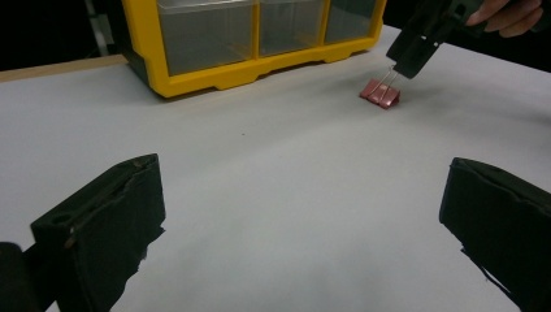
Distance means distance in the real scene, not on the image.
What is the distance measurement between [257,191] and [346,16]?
1.116ft

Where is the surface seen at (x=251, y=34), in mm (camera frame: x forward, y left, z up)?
(347, 30, 150)

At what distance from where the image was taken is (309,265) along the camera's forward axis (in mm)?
176

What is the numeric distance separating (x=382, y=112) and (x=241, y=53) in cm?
18.8

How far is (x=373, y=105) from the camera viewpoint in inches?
13.61

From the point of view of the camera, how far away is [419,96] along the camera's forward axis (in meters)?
0.38

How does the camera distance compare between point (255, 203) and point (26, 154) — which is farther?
point (26, 154)

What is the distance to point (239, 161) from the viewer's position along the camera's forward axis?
0.813 ft

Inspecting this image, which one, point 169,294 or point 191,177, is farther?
point 191,177

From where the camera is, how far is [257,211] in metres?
0.21

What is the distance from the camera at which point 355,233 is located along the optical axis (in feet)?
0.65

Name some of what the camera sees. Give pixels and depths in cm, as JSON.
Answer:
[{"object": "clip", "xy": [380, 94], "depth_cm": 34.3}]

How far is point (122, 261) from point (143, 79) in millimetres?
318

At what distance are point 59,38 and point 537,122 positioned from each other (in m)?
1.54

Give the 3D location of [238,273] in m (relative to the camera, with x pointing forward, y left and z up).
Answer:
(0.169, 0.022, -0.070)

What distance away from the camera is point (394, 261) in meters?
0.18

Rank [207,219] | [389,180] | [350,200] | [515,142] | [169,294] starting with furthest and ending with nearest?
[515,142] → [389,180] → [350,200] → [207,219] → [169,294]

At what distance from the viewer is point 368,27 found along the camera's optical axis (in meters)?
0.48
